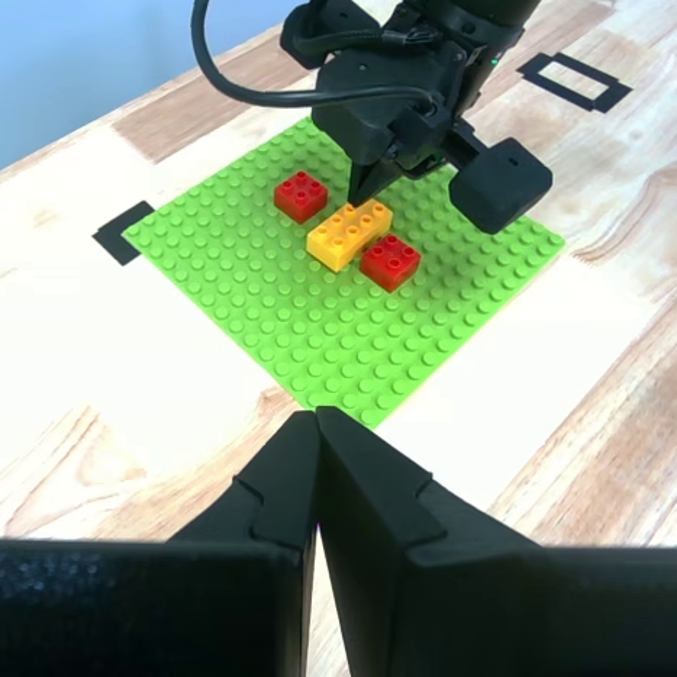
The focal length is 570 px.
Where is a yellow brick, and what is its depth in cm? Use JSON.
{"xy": [350, 228], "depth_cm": 42.9}
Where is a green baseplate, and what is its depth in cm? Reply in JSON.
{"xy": [347, 344], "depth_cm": 39.9}
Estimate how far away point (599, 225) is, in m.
0.464
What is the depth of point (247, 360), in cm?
39.8
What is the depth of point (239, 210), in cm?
47.4
